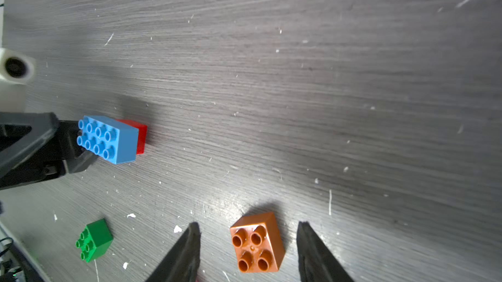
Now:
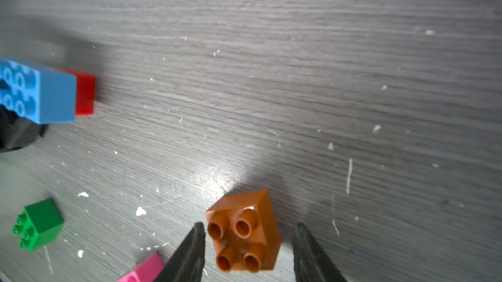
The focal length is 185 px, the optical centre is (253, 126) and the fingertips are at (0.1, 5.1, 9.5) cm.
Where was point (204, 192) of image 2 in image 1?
[227, 213]
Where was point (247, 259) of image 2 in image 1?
[260, 261]
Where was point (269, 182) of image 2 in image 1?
[275, 206]
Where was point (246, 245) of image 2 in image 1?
[258, 252]
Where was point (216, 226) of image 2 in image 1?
[237, 238]
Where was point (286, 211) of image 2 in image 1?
[287, 228]
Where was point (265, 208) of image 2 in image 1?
[272, 226]
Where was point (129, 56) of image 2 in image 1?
[174, 113]
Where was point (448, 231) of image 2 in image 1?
[399, 242]
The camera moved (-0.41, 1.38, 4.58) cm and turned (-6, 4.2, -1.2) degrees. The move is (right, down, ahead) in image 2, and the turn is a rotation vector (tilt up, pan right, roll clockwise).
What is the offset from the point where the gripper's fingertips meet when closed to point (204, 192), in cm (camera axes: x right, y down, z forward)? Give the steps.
Same point in image 1: (227, 213)
Lens distortion: small
Corrected for the turn = (227, 213) rotated by (6, -4.2, 1.2) degrees = (213, 191)
Disparity in x = 213 - 204 = 9 px, too small to triangulate
Depth ≈ 12.2 cm
Right of the camera ≈ -3.3 cm
Down from the camera ≈ 4.1 cm
From the fingertips = (right, down, depth) - fingertips = (-3.3, 4.1, 12.2) - (0.1, 5.1, 9.5) = (-3.4, -1.0, 2.7) cm
Would closing now pinch that exact spot? no
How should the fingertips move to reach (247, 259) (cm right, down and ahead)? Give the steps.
Same point in image 1: (260, 261)
Lens distortion: small, but non-square pixels can throw off triangulation
Depth ≈ 9.1 cm
Right of the camera ≈ -0.3 cm
Down from the camera ≈ 6.1 cm
From the fingertips = (right, down, depth) - fingertips = (-0.3, 6.1, 9.1) - (0.1, 5.1, 9.5) = (-0.4, 1.0, -0.4) cm
Would closing now pinch that exact spot? yes
